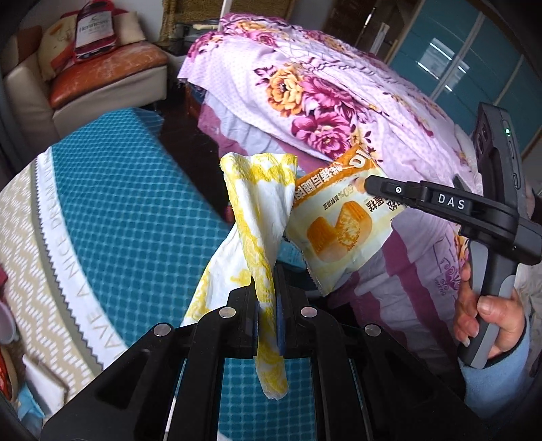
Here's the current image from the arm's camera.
Locate a yellow-and-white paper wrapper and estimate the distance from the camera (centimeters). (262, 203), 11.9 cm
teal-and-beige cloth visible? Yes or no? yes
I want to know how far the snack packet is from the camera. Give it in centimeters. Digits only. 18.3
